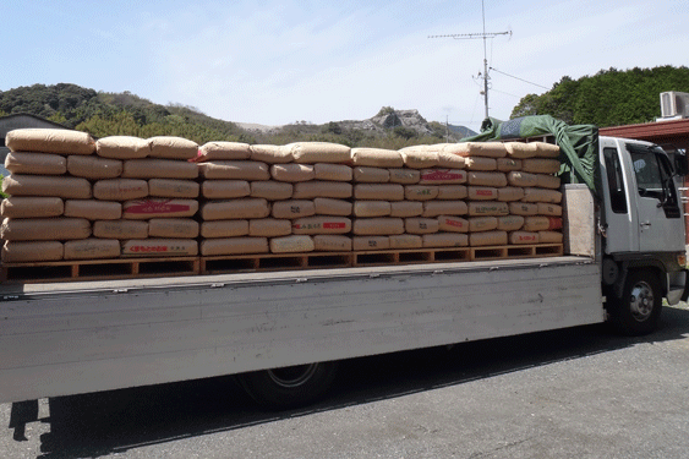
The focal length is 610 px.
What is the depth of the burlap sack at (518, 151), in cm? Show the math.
Opposite edges: (505, 147), (536, 147)
Actual span ≈ 35.0 cm
Apparent span = 536 - 505 = 31 px
Depth = focal length * actual span / apparent span = 610 * 35.0 / 31 = 688.7 cm
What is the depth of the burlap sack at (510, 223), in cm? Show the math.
Opposite edges: (497, 223), (523, 223)
Actual span ≈ 28.9 cm
Apparent span = 523 - 497 = 26 px
Depth = focal length * actual span / apparent span = 610 * 28.9 / 26 = 678.0 cm
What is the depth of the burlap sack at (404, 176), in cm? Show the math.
Opposite edges: (389, 176), (420, 176)
Actual span ≈ 30.2 cm
Apparent span = 420 - 389 = 31 px
Depth = focal length * actual span / apparent span = 610 * 30.2 / 31 = 594.3 cm
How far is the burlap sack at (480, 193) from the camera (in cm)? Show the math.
Opposite edges: (467, 193), (497, 194)
Actual span ≈ 31.4 cm
Apparent span = sqrt((497 - 467)^2 + (194 - 193)^2) = 30 px
Depth = focal length * actual span / apparent span = 610 * 31.4 / 30 = 638.5 cm
